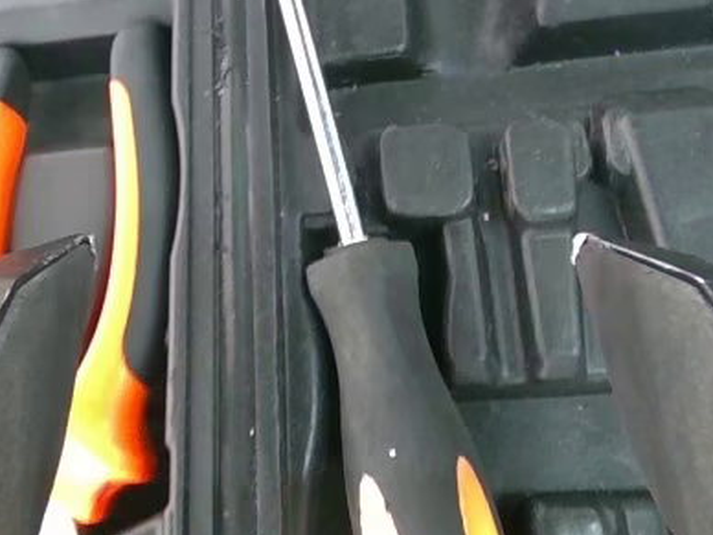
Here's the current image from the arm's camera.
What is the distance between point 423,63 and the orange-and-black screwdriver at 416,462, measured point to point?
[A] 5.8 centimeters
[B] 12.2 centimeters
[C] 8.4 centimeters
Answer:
[C]
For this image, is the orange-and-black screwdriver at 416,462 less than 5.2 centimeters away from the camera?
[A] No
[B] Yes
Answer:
[A]
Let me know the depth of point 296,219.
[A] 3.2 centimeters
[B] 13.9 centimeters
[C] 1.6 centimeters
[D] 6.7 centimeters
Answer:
[B]
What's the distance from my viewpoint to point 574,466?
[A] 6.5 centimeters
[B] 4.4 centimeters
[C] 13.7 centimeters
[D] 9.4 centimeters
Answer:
[C]
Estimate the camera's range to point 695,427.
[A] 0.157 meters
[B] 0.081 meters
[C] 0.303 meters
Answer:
[B]
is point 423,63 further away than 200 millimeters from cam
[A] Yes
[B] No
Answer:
[B]
